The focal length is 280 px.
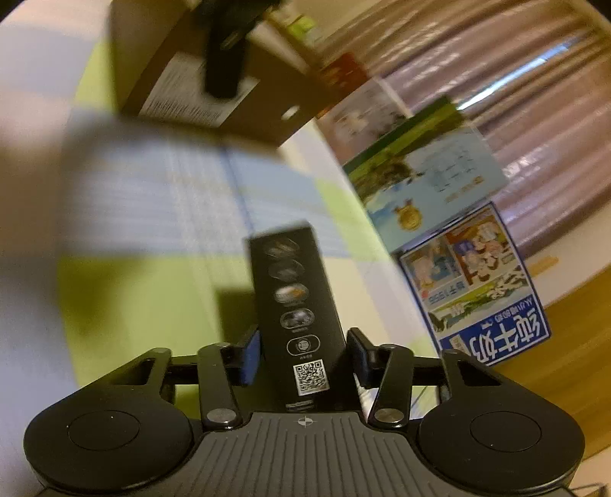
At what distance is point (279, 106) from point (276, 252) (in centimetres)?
22.4

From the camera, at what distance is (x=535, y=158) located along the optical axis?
98.6 centimetres

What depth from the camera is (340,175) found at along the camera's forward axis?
53.5 cm

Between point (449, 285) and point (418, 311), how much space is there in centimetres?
7.7

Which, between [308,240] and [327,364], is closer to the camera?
[327,364]

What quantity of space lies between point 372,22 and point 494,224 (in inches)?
70.95

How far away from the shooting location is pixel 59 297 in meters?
0.10

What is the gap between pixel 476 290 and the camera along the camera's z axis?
458 mm

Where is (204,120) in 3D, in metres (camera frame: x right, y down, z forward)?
(-0.102, -0.148, 0.253)

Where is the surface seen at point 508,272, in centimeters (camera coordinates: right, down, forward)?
(36.8, 1.2, 42.4)

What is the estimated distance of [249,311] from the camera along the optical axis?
19.8cm

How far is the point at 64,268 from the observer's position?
4.16 inches

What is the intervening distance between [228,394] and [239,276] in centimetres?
14.4

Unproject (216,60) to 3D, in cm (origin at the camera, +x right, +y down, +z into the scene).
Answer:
(-3.5, -8.2, 8.9)

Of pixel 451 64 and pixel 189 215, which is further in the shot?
pixel 451 64

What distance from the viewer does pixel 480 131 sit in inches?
44.14

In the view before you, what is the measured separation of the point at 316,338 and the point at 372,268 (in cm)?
31.6

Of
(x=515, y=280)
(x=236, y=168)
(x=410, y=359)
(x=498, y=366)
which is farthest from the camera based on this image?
(x=498, y=366)

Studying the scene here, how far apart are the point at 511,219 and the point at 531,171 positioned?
0.891ft

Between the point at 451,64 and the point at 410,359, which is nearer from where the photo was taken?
the point at 410,359

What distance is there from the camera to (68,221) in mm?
116

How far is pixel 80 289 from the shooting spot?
0.358 ft

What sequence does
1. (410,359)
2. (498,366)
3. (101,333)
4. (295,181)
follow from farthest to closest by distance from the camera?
(498,366), (295,181), (101,333), (410,359)
